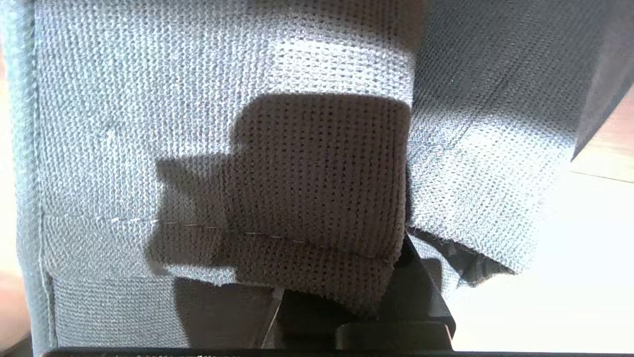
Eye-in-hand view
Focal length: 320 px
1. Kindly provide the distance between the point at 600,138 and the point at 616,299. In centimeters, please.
21.6 centimeters
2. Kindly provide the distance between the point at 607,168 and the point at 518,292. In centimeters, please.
19.6 centimeters
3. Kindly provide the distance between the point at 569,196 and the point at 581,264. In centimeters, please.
9.3 centimeters
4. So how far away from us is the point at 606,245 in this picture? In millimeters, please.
415 millimeters
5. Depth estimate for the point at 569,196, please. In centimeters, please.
41.4 centimeters
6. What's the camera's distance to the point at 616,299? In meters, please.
0.421 meters
